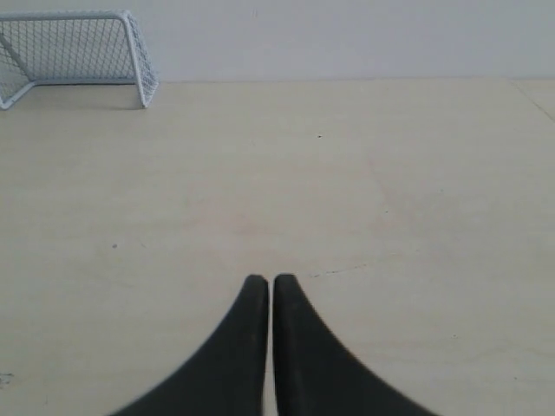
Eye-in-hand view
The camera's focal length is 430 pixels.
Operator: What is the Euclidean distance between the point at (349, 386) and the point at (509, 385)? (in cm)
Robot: 26.5cm
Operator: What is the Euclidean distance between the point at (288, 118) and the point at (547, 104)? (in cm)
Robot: 35.6cm
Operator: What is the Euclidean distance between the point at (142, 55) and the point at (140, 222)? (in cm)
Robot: 28.9cm
